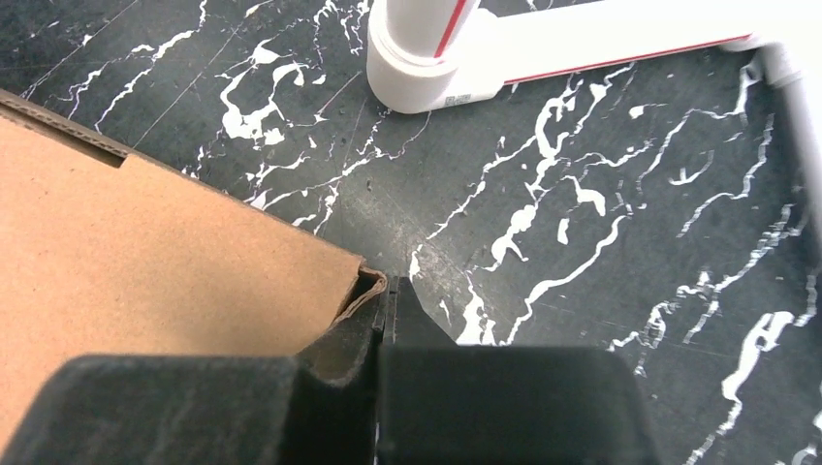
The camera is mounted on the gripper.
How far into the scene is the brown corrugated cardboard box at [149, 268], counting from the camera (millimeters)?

113mm

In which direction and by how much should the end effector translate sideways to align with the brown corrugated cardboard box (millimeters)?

left 64mm

